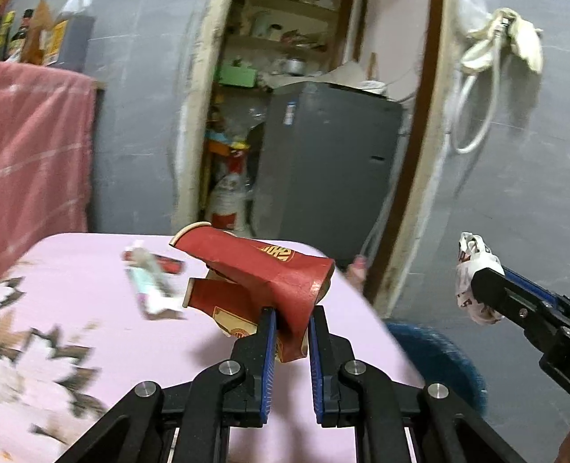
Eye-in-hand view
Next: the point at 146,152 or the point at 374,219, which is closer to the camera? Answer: the point at 146,152
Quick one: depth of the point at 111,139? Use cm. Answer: 51.7 cm
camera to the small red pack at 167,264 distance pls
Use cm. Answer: 29.4 cm
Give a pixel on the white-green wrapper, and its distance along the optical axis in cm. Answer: 149,288, 23.6 cm
